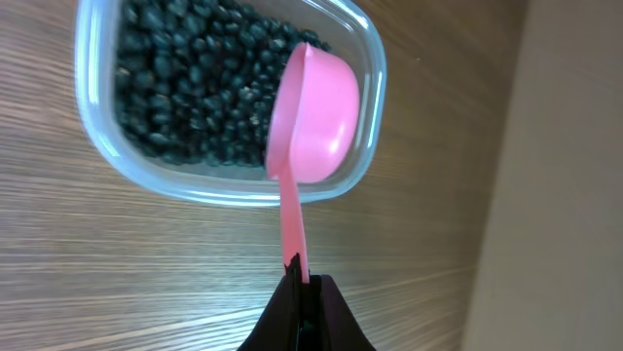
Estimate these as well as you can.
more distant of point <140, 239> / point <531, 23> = point <531, 23>
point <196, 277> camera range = 8.8 inches
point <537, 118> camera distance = 18.8 inches
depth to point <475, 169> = 17.9 inches
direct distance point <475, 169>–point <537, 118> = 5.3 inches
